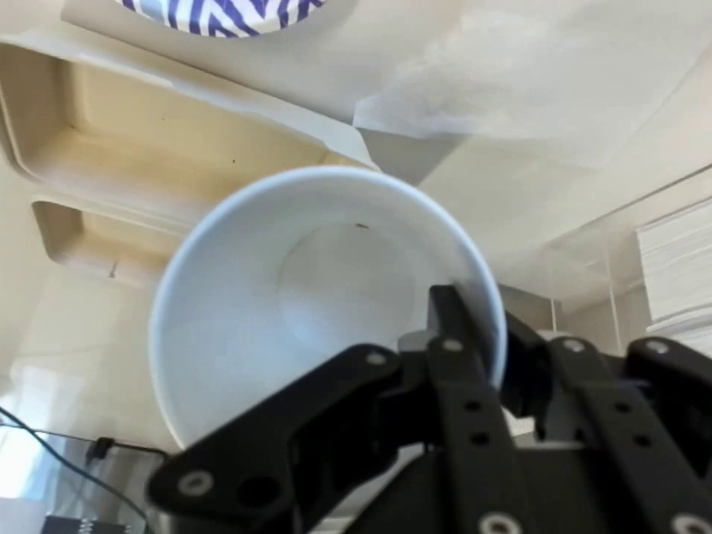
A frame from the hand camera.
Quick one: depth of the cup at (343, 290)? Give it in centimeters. That's 20.2 cm.
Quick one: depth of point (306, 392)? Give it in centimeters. That's 10.8 cm.
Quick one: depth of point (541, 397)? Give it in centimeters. That's 10.5 cm.
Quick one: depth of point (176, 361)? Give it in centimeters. That's 16.2 cm.
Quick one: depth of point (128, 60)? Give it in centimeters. That's 30.9 cm.
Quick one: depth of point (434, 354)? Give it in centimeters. That's 12.5 cm.
